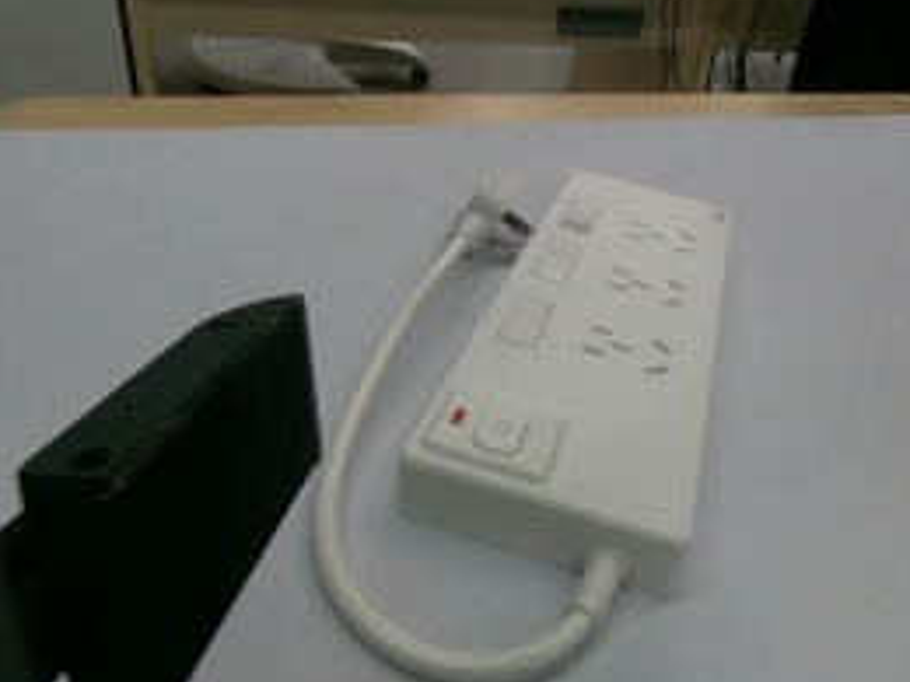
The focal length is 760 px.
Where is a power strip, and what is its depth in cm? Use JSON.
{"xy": [551, 456], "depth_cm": 22.5}
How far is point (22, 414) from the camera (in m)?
0.236
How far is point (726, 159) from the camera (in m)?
0.500
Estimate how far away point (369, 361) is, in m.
0.257
